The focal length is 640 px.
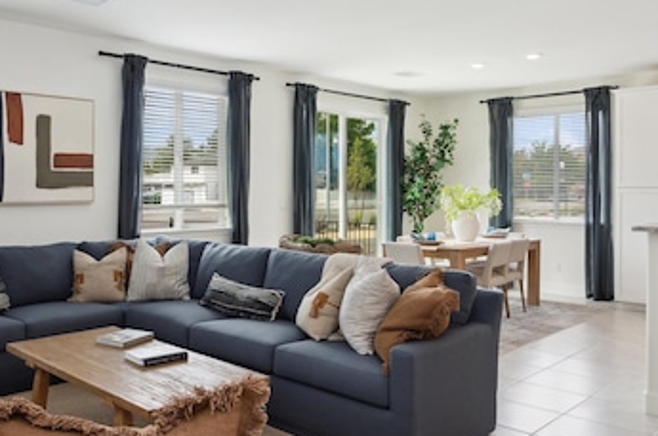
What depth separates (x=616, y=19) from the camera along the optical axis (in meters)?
5.22

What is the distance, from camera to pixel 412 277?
3568 millimetres

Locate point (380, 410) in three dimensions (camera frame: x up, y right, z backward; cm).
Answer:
(-89, 22, -306)

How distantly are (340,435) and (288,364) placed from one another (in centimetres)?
43

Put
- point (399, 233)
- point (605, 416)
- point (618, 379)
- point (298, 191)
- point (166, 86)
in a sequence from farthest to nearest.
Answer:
point (399, 233), point (298, 191), point (166, 86), point (618, 379), point (605, 416)

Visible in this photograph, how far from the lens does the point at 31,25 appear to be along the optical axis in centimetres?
479

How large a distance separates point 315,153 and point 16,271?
12.9 ft

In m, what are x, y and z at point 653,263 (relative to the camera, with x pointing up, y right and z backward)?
(-0.25, 1.82, -3.95)

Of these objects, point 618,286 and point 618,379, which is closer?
point 618,379

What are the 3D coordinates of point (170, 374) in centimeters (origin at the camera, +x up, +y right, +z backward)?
(-71, -72, -287)

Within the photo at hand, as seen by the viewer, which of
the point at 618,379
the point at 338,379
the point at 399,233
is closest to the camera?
the point at 338,379

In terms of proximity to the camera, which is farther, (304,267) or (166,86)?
(166,86)

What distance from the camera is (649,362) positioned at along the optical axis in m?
3.97

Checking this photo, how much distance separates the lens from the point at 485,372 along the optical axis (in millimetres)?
3459

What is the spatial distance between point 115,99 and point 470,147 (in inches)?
203

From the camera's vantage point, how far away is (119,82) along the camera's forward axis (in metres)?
5.40

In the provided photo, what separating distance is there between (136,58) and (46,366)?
3209 millimetres

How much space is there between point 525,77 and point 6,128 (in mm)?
5716

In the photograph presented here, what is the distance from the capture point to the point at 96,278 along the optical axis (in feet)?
14.8

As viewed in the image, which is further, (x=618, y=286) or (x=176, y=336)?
(x=618, y=286)

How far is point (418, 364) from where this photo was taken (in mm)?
2967

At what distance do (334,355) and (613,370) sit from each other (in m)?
2.58

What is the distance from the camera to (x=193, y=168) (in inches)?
243
